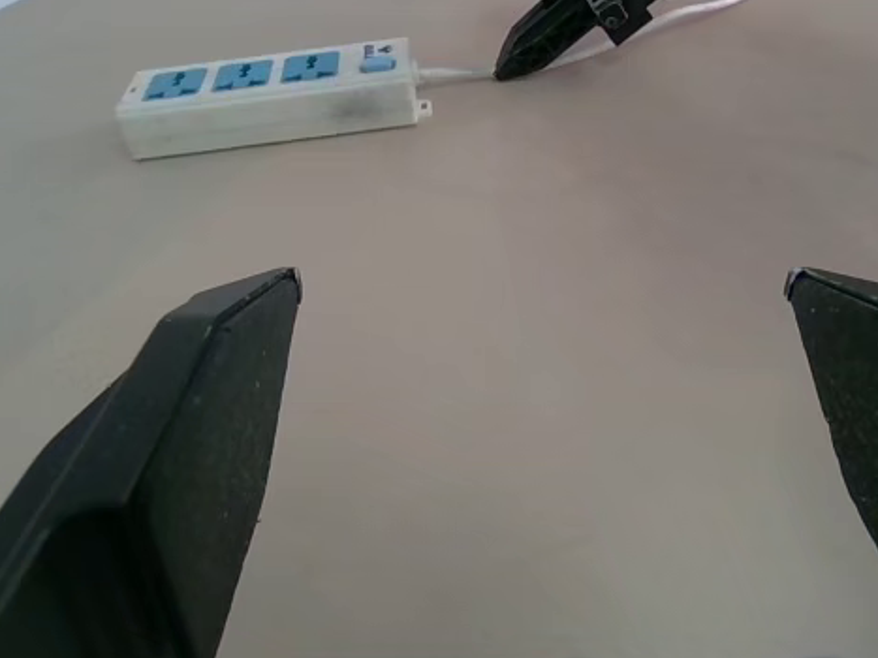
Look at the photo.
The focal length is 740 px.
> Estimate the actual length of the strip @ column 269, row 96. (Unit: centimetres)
About 17.2 centimetres
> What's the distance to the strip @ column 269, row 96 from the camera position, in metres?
About 0.429 metres
